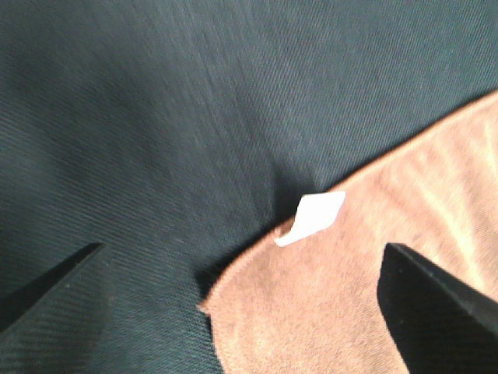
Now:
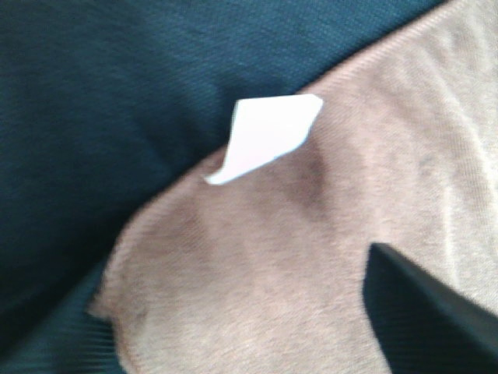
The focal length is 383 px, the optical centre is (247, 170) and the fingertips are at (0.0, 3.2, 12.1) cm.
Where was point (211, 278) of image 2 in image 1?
[274, 308]
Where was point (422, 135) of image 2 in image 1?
[411, 219]
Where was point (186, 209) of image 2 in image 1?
[262, 260]
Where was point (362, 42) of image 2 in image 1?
[367, 159]
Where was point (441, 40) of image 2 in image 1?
[419, 158]
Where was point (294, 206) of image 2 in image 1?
[330, 265]
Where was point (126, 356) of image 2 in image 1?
[220, 349]
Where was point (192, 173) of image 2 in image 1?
[268, 236]
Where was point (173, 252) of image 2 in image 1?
[253, 287]
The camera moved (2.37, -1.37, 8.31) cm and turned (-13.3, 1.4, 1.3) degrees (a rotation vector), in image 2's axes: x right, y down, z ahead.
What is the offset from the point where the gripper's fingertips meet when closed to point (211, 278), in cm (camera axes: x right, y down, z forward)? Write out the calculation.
In image 1: (274, 308)
Lens distortion: small
Without the rotation = (274, 308) rotated by (13.3, -1.4, -1.3) degrees = (265, 213)
Shift in y = 213 − 278 = -65 px
Pixels from centre = 213 − 170 = 43 px
Depth = (focal length × move down − pixels from centre × move ahead) / shift = (383 × (-1.37) − 43 × 8.31) / (-65) = (-524.71 − 357.33) / (-65) = -882.04 / (-65) = 13.6 cm
Right of the camera = (x − centre x) × depth / focal length = (211 − 247) × 13.6 / 383 = -1.3 cm
Down from the camera = (y − centre y) × depth / focal length = (278 − 170) × 13.6 / 383 = 3.8 cm
Offset = (right, down, depth) − fingertips = (-1.3, 3.8, 13.6) − (0.0, 3.2, 12.1) = (-1.3, 0.6, 1.5) cm
Between the fingers? maybe
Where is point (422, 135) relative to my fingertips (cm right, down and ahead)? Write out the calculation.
In image 1: (411, 219)
Lens distortion: small
Without the rotation = (411, 219) rotated by (13.3, -1.4, -1.3) degrees = (400, 126)
Shift in x = 400 − 422 = -22 px
Pixels from centre = 400 − 247 = 153 px
Depth = (focal length × move right − pixels from centre × move ahead) / shift = (383 × 2.37 − 153 × 8.31) / (-22) = (907.71 − 1271.43) / (-22) = -363.72 / (-22) = 16.5 cm
Right of the camera = (x − centre x) × depth / focal length = (422 − 247) × 16.5 / 383 = 7.5 cm
Down from the camera = (y − centre y) × depth / focal length = (135 − 170) × 16.5 / 383 = -1.5 cm
Offset = (right, down, depth) − fingertips = (7.5, -1.5, 16.5) − (0.0, 3.2, 12.1) = (7.5, -4.7, 4.4) cm
Between the fingers? no
